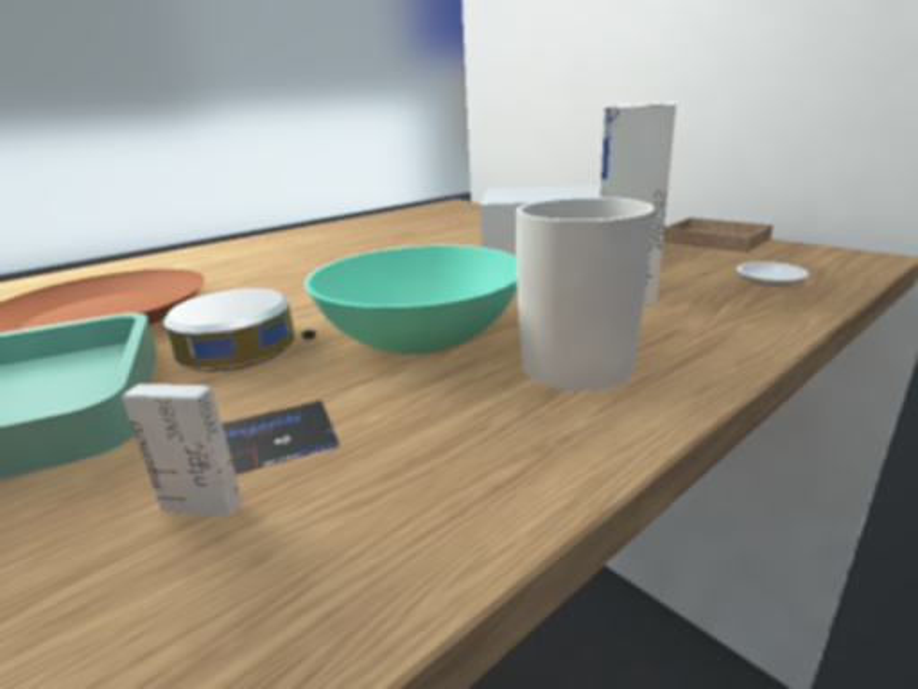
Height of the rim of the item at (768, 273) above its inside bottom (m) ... 0.007
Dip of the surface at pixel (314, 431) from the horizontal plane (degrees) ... 0
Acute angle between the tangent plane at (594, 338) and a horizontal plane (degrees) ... 87
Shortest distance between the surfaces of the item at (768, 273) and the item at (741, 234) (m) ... 0.073
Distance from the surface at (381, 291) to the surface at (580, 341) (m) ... 0.200
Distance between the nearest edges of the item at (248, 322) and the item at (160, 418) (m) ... 0.133
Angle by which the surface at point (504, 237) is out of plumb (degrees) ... 0
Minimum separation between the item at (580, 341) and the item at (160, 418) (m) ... 0.175
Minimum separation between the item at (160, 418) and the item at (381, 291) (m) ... 0.119
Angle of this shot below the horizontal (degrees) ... 24
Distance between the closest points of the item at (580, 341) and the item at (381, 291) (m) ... 0.007
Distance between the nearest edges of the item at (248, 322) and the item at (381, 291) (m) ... 0.023
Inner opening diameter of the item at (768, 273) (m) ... 0.049
